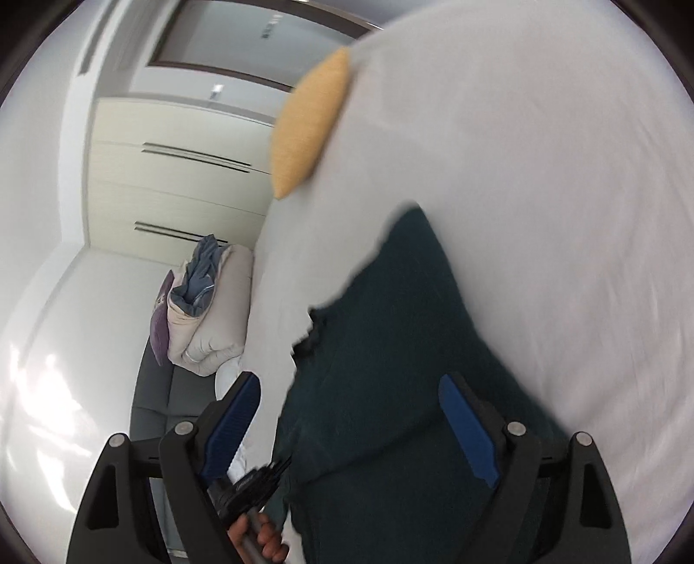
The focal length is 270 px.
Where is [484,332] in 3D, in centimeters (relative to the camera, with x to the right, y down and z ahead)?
(8.2, 2.1, 14.5)

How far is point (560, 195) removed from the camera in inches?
4.13

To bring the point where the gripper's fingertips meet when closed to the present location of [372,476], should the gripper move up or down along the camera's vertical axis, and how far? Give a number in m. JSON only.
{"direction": "down", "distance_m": 0.123}

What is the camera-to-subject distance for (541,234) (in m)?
0.116

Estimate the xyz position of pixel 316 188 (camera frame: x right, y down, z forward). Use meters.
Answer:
(-0.068, -0.240, 0.555)

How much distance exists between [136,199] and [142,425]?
1.889m

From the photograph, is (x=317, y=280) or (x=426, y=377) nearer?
(x=426, y=377)

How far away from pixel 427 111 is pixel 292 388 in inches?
17.09

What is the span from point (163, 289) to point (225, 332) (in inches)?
18.17

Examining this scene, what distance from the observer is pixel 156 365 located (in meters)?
1.347

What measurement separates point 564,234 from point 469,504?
0.162 meters

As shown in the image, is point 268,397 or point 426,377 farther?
point 268,397

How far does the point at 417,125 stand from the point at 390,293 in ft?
0.625

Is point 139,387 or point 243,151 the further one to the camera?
point 243,151

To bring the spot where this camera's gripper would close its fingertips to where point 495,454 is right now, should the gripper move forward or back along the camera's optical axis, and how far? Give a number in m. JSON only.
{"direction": "back", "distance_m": 0.068}

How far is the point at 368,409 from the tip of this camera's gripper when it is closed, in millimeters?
112

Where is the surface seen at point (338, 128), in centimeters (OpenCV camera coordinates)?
(-2.1, -37.8, 51.3)

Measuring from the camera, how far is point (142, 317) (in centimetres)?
171.8

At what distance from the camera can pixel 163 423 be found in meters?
1.157

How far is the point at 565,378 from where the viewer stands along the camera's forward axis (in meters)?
0.092

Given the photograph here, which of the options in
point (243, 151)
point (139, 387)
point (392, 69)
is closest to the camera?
point (392, 69)

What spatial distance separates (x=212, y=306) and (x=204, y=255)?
317mm

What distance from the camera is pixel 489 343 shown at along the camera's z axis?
0.458 feet

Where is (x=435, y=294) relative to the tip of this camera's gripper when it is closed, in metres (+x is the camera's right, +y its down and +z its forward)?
(0.060, -0.038, 0.049)

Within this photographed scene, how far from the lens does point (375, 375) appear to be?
22.3 centimetres

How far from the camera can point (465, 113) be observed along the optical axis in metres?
0.178

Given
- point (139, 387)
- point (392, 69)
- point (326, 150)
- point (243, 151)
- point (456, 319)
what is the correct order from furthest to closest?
point (243, 151)
point (139, 387)
point (326, 150)
point (392, 69)
point (456, 319)
